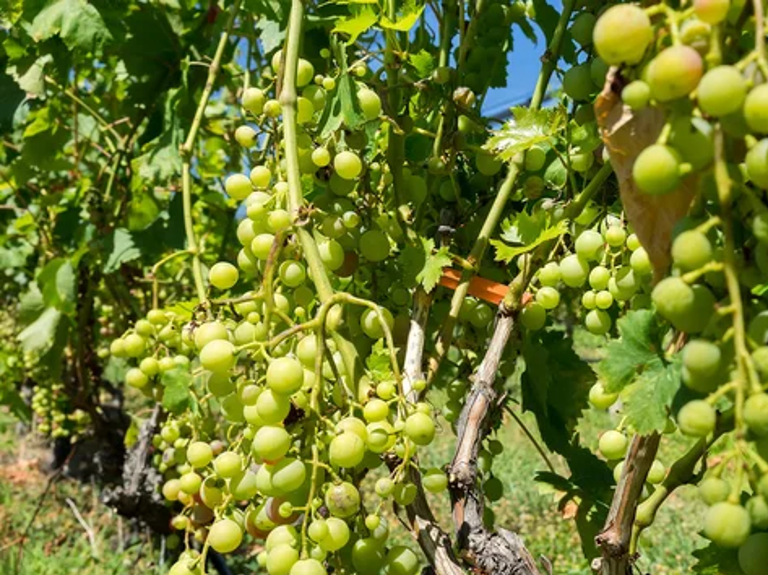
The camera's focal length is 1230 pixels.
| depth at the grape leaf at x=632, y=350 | 42.1 cm. |
